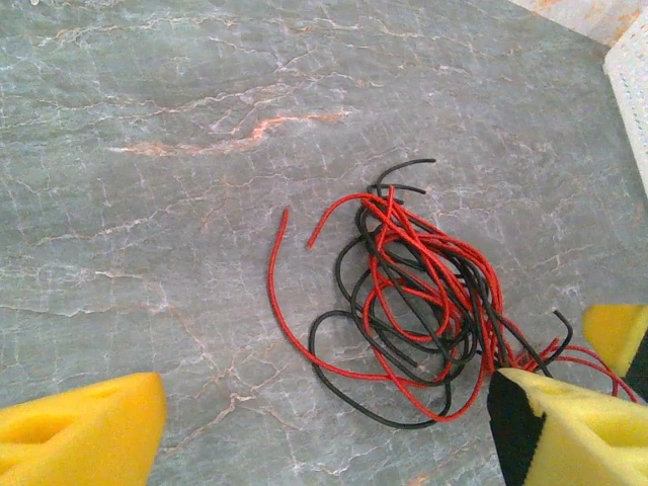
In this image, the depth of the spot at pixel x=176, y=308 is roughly 9 inches.
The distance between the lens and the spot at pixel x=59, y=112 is 9 inches.
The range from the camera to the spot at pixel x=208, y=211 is 10 inches.
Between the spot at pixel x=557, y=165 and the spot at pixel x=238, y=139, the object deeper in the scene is the spot at pixel x=557, y=165.
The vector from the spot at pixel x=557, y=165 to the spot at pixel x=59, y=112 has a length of 18 inches.
